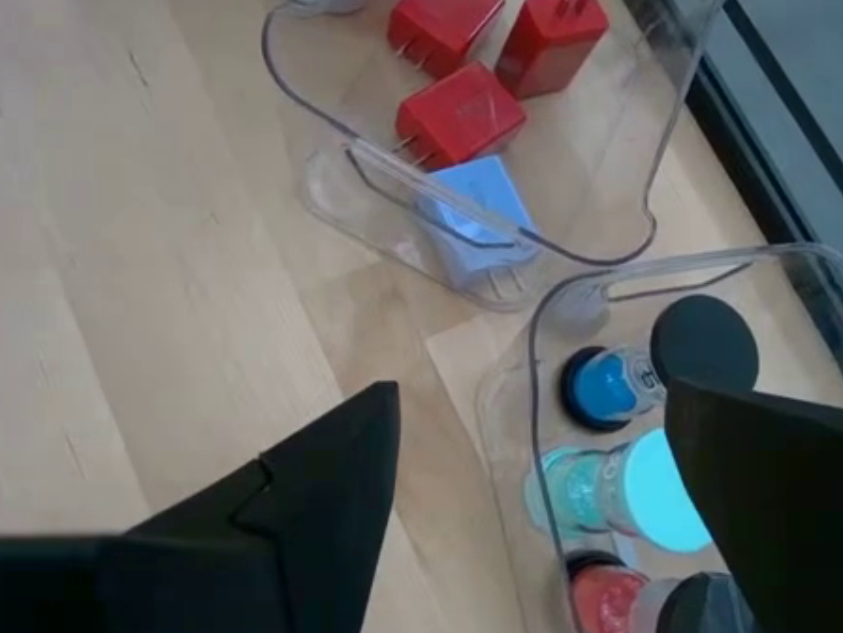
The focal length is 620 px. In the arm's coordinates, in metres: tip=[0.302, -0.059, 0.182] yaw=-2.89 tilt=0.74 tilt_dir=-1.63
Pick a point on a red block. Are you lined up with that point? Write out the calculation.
Red block: pixel (557, 31)
Going straight down, the gripper lands at: (395, 478)
Offset right in the picture ~ 0.069 m
Offset up in the picture ~ 0.227 m
Picture right, in the arm's axes = (cos(yaw), sin(yaw)) = (cos(-2.89), sin(-2.89)) = (-0.969, -0.249)
Picture up, in the arm's axes = (-sin(yaw), cos(yaw)) = (0.249, -0.969)
Move = offset right * picture right + offset up * picture up = 0.069 * (-0.969, -0.249) + 0.227 * (0.249, -0.969) = (-0.010, -0.237) m
Target = tip + move = (0.302, -0.059) + (-0.010, -0.237) = (0.292, -0.296) m
Distance to move = sqrt((-0.010)**2 + (-0.237)**2) = 0.237 m
Lined up (within 0.02 m)? 0.237 >= 0.02, so no
